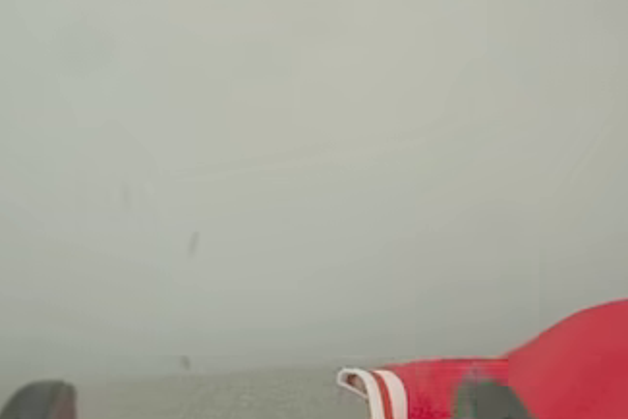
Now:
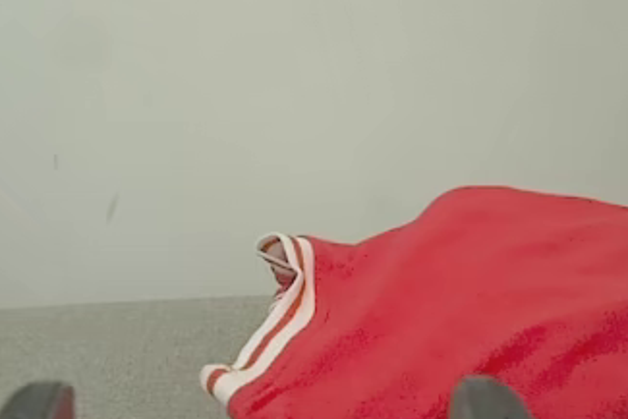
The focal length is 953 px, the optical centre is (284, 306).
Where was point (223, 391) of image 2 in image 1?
out of view
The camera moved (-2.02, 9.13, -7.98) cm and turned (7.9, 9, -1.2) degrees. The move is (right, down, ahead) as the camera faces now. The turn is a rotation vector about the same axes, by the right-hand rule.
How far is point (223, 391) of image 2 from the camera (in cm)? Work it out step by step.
Match in image 1: out of view, so can't triangulate
Estimated depth ≈ 28.4 cm
